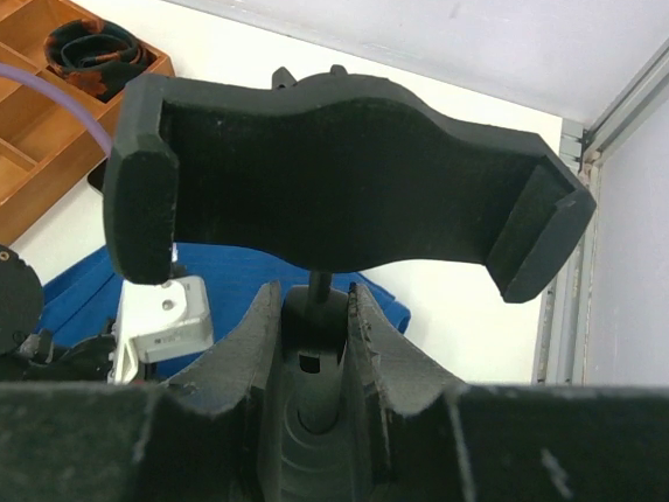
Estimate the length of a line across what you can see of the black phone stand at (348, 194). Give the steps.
Real size ≈ 3.6 cm
Opposite edges: (345, 271), (355, 74)
Apparent size = √((355 − 345)² + (271 − 74)²) = 197 px
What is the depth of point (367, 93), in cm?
7.8
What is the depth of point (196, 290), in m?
0.282
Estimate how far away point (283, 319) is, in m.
0.121
